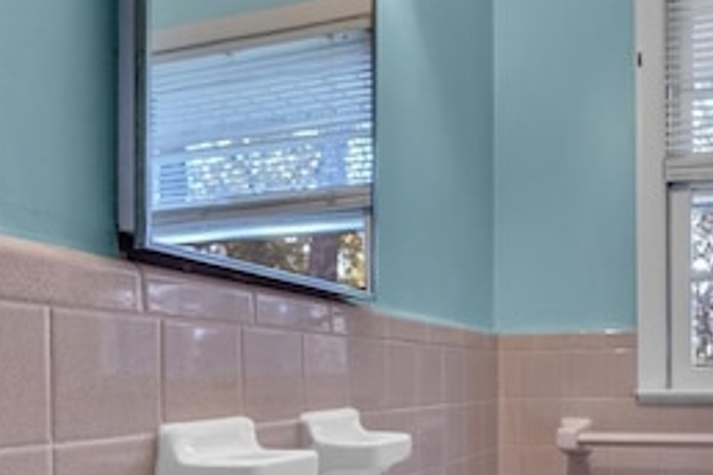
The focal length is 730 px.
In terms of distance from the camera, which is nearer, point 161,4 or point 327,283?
point 161,4

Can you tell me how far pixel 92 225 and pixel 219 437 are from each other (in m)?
0.24

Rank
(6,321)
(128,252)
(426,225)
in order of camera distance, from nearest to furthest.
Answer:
(6,321)
(128,252)
(426,225)

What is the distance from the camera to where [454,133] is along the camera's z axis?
5.23ft

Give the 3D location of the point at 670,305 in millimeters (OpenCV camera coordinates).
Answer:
(718, 147, 1558)

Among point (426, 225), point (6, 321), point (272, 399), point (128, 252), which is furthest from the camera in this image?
point (426, 225)

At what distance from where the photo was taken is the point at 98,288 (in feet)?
2.41

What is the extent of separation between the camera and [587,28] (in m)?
1.73

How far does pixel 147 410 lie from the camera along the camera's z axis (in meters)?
0.76

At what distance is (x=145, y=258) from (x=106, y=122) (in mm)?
131

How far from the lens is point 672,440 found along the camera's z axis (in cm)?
138

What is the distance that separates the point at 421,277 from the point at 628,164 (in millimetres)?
606

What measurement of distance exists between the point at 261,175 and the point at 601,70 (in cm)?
104

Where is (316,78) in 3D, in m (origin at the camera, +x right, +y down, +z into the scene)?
(-0.04, -0.21, 1.13)

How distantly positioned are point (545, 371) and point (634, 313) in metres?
0.25

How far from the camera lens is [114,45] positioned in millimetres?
829

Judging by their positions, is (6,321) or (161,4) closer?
(6,321)

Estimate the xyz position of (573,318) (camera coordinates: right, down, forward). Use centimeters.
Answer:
(51, 19, 163)

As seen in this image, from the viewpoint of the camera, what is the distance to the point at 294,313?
3.27 ft

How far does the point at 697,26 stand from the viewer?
1629 mm

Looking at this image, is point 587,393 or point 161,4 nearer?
point 161,4

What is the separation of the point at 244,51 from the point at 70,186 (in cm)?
32

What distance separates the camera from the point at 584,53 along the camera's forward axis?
1.73 m
